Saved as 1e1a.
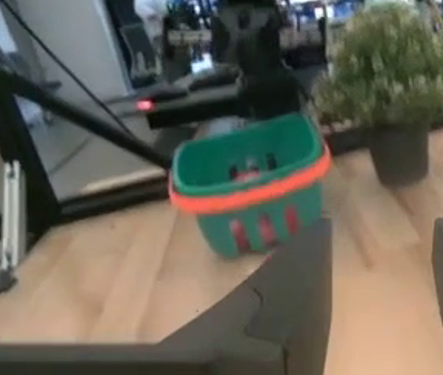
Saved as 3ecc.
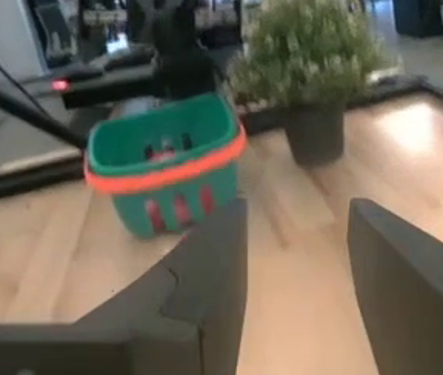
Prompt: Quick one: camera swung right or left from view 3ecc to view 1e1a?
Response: left

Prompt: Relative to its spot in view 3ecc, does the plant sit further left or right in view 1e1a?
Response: right

